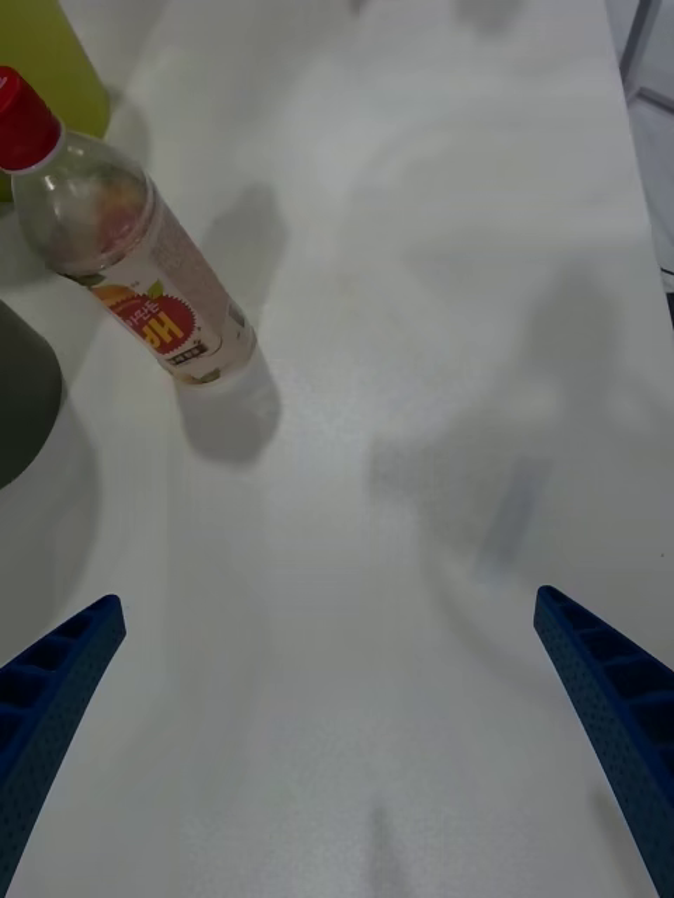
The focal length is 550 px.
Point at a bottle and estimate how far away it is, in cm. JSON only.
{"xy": [129, 250], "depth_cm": 26.2}
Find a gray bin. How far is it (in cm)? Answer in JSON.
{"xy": [21, 400], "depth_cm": 37.9}
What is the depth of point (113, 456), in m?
0.393
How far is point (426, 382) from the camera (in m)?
0.361
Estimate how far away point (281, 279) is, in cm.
40.8
